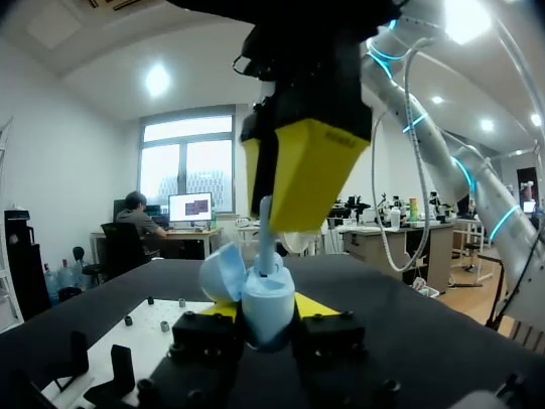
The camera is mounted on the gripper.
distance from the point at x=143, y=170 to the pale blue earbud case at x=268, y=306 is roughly 349 cm
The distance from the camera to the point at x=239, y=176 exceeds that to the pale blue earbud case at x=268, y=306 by 281 cm.
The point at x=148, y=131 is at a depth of 290 cm.
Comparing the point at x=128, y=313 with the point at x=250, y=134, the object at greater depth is the point at x=128, y=313.
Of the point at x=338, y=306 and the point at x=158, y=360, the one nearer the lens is the point at x=158, y=360.
